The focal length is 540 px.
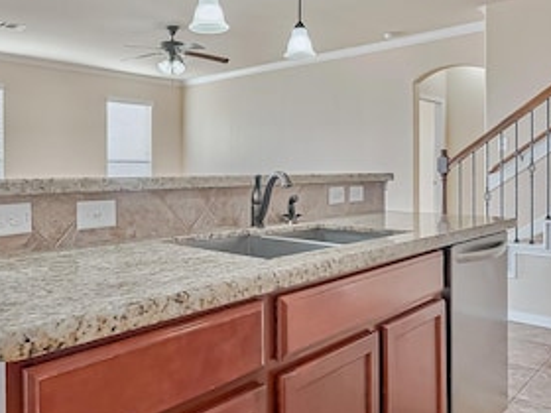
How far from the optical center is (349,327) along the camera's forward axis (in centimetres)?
147

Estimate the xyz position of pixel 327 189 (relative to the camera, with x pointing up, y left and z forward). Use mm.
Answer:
(91, -241, 2664)

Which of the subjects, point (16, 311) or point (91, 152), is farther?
point (91, 152)

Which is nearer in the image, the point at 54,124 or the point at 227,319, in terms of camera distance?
the point at 227,319

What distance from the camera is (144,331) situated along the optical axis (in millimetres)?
940

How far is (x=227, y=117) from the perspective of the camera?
330 inches

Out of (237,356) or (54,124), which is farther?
(54,124)

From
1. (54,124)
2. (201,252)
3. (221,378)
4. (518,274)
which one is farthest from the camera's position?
(54,124)

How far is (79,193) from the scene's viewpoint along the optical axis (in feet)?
5.05

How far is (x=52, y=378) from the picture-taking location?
80cm

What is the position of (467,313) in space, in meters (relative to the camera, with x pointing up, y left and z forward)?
(-0.38, -0.68, 2.06)

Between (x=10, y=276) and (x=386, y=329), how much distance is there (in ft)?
3.36

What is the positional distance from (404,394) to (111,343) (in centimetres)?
112

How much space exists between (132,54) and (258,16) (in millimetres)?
2303

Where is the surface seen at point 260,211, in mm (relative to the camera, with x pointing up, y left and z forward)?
(-13, 68, 2093)

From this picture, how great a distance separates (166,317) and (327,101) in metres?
6.44

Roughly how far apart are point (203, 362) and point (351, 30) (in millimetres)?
5470

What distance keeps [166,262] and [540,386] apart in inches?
96.6

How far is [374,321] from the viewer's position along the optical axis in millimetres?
1569

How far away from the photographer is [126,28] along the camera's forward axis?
5702 millimetres

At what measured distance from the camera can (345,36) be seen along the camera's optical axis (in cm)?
618

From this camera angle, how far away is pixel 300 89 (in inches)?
293

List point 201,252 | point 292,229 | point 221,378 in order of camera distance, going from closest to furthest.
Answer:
point 221,378 → point 201,252 → point 292,229
